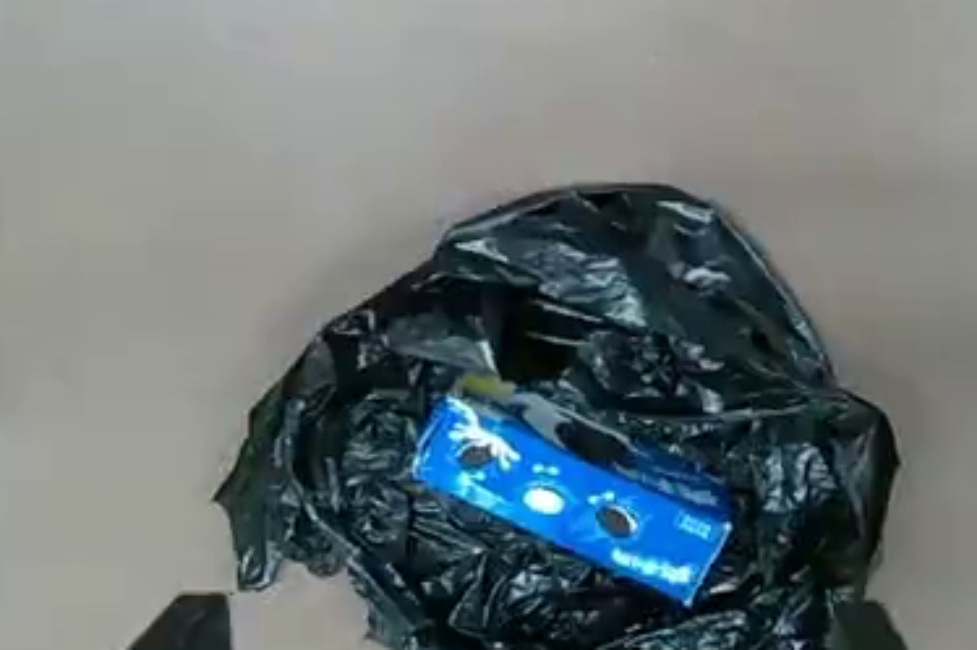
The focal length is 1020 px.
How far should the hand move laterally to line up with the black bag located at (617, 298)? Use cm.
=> 1.6 to the right
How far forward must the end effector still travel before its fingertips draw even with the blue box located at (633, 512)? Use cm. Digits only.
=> 39.9
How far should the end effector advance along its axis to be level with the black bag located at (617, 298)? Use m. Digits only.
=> 0.351
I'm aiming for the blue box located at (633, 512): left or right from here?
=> right
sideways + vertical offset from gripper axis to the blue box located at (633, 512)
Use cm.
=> 2.6 to the right; 12.8 down
